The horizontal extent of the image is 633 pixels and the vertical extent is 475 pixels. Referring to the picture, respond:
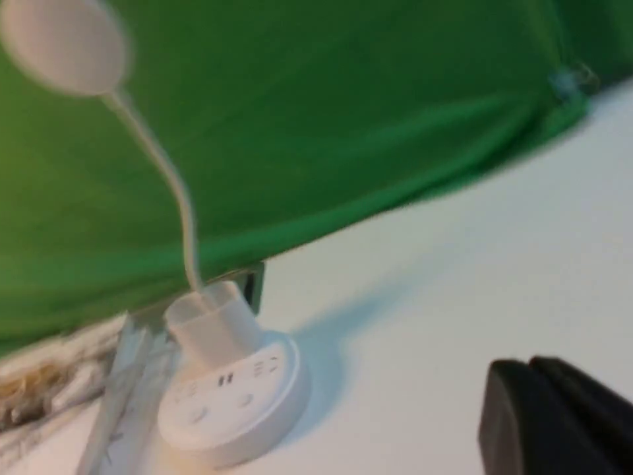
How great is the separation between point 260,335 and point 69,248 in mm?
316

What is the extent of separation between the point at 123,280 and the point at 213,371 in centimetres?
25.4

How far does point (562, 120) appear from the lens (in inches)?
24.92

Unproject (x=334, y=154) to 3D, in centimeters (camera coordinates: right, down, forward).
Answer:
(2.0, -9.2, 66.4)

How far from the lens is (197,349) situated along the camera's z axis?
513 mm

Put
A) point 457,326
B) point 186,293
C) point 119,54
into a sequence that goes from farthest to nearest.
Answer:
1. point 186,293
2. point 457,326
3. point 119,54

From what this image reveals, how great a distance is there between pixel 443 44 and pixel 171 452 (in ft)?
1.523

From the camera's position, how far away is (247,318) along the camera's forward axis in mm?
510

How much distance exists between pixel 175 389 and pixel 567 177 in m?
0.416

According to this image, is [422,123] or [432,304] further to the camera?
[422,123]

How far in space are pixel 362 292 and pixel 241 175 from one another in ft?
0.655

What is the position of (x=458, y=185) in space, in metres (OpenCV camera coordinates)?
(0.157, -0.058, 0.665)

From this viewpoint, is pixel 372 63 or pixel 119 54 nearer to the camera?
pixel 119 54

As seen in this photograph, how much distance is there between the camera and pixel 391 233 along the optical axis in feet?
2.122

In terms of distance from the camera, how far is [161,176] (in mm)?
669

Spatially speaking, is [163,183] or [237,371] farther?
[163,183]

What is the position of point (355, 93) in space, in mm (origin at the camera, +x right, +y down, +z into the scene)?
(41, -152, 634)

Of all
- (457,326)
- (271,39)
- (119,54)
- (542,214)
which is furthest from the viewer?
(271,39)

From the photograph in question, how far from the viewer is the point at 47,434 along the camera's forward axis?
51.4cm

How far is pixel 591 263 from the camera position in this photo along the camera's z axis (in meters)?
0.473

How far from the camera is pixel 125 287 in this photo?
73.0 cm

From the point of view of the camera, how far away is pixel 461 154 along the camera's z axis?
0.662m

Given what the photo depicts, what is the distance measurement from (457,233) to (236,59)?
283 millimetres
